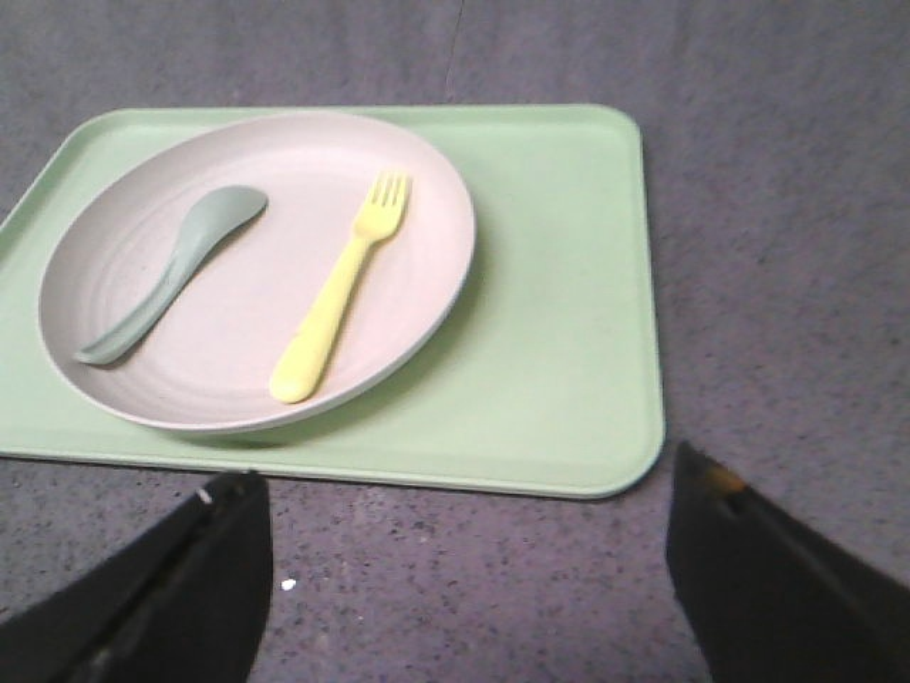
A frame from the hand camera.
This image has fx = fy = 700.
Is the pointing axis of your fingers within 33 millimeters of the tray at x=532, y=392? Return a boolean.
false

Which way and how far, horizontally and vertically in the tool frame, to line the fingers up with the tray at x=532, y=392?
The in-plane displacement from the gripper axis to the tray at x=532, y=392 amounts to 33 millimeters to the right and 71 millimeters down.

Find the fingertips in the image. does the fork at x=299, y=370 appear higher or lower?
The fork at x=299, y=370 is higher in the image.

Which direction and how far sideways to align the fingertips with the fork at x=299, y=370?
Around 75 millimeters to the left.

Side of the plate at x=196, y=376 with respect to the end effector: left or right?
It's left for the plate.

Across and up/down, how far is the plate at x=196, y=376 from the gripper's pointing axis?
Move the gripper 130 millimeters to the left and 75 millimeters down.

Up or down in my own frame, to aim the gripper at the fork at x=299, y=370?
In gripper coordinates, the vertical direction toward the fork at x=299, y=370 is down.

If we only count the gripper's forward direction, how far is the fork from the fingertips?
Around 201 millimeters to go.

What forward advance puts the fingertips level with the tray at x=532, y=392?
193 millimeters from the fingertips.

